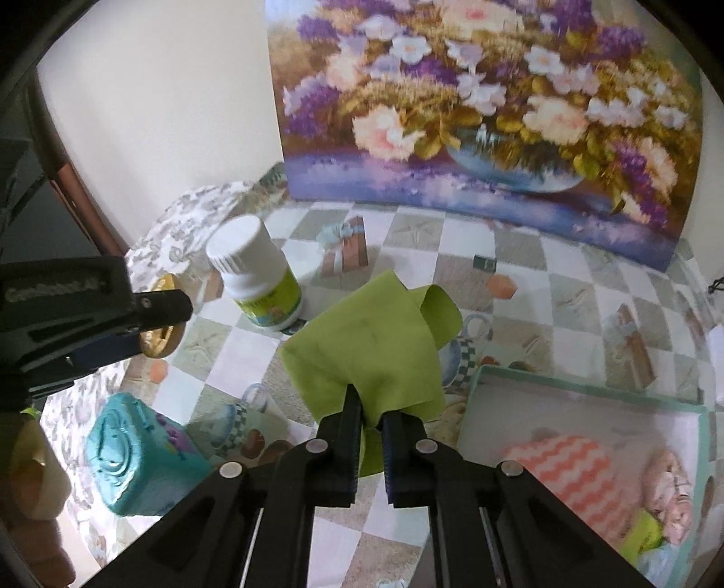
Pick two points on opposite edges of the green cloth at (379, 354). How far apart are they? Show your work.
Real span ≈ 7.3 cm
Edge pixels: (337, 303), (431, 419)
Apparent span = sqrt((431 - 337)^2 + (419 - 303)^2) = 149 px
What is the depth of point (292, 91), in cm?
26.3
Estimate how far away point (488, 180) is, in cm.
27.7
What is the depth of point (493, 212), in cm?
30.2
